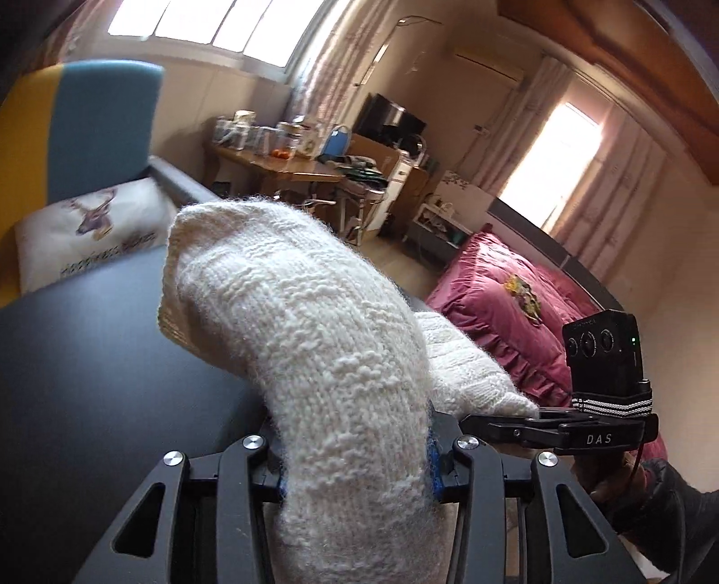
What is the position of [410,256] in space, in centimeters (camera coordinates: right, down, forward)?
(46.1, -52.2, 244.1)

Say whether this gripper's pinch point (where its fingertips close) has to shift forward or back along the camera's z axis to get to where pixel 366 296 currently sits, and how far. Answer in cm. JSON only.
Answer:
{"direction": "back", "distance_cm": 3.3}

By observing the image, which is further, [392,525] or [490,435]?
[490,435]

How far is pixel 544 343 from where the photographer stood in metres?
0.82

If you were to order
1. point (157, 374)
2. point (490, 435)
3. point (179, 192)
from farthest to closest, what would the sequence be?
1. point (179, 192)
2. point (157, 374)
3. point (490, 435)

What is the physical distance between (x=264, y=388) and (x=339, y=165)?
1687mm

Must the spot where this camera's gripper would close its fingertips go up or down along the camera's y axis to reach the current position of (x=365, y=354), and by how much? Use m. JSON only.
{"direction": "up", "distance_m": 0.023}

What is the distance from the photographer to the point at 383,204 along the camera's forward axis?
82.62 inches

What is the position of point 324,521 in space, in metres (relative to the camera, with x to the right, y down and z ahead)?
(-0.010, 0.060, 0.063)

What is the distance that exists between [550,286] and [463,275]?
3.612 feet

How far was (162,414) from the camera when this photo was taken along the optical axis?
19.9 centimetres

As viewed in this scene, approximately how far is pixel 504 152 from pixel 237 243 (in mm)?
2852

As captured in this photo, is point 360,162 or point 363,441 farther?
point 360,162

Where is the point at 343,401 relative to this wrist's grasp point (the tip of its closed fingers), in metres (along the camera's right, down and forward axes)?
(-0.004, -0.010, -0.055)

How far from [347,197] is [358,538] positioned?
174.2cm

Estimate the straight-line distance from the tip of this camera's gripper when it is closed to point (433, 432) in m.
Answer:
0.05

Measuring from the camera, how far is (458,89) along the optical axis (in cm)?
192.4

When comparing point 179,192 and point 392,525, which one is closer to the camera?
point 392,525

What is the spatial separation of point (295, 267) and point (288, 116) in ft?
5.20

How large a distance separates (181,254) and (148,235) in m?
0.63

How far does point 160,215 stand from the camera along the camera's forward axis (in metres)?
0.56

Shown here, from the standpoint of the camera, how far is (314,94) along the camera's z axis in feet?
3.57

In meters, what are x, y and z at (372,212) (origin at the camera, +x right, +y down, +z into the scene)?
(0.097, -0.749, 1.932)

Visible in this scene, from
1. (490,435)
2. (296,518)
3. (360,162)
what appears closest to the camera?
(296,518)

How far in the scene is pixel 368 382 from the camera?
0.08 m

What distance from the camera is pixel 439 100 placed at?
6.757ft

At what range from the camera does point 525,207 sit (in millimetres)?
2185
